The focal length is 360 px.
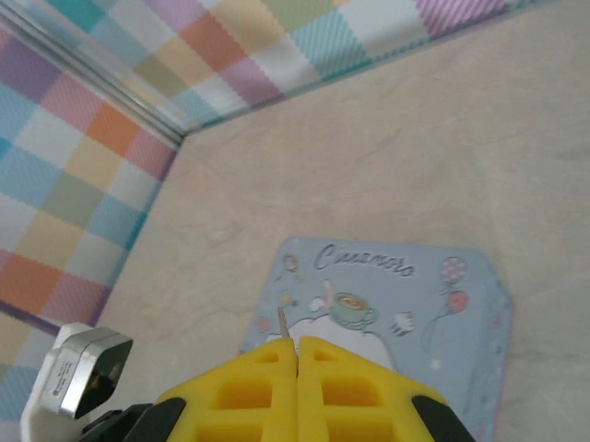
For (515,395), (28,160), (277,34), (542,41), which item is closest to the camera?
(515,395)

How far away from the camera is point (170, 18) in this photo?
56.4 centimetres

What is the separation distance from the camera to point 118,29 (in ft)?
2.033

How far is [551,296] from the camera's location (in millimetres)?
242

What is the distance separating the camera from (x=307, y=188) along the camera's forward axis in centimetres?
45.7

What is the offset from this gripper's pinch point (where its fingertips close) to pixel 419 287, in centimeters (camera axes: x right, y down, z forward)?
(7.8, 0.5, 13.0)

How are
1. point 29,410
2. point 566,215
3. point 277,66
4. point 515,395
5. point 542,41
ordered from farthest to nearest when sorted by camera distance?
point 277,66 > point 542,41 > point 566,215 > point 515,395 > point 29,410

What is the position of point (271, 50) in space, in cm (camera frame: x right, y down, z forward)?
(-3.0, -26.8, 56.0)

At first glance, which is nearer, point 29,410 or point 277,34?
point 29,410

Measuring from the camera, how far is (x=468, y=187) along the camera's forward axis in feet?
1.040

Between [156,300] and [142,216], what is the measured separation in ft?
1.008

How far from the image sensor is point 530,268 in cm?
25.8

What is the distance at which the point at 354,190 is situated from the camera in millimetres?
403

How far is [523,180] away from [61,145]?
2.496 ft

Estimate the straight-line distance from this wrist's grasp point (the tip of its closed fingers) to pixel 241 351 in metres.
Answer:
0.217

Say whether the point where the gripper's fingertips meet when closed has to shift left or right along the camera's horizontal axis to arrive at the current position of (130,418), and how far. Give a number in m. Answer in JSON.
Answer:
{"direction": "left", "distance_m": 0.114}

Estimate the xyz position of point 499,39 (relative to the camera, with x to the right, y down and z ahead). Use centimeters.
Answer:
(21.7, -19.1, 37.3)

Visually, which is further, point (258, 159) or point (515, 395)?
point (258, 159)

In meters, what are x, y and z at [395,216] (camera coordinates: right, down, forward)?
(0.102, -0.005, 0.353)

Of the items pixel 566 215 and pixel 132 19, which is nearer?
pixel 566 215

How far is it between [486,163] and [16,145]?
2.447 feet

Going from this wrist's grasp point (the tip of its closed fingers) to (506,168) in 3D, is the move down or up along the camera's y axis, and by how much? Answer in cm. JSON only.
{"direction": "up", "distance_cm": 8.1}

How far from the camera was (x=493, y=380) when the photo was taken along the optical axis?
22.1cm

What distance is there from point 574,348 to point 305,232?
0.866 feet

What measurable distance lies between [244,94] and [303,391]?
669 mm

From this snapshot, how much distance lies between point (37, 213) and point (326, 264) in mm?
628

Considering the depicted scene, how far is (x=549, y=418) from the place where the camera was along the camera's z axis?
8.46 inches
